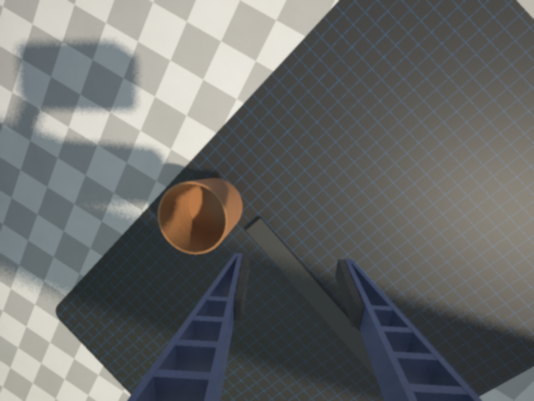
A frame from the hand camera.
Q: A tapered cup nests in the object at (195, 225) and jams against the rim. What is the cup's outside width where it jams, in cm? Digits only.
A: 4.4
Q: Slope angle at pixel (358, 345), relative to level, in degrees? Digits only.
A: 0
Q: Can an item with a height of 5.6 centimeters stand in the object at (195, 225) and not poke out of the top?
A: no
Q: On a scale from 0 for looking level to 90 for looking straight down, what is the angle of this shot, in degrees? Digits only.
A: 76
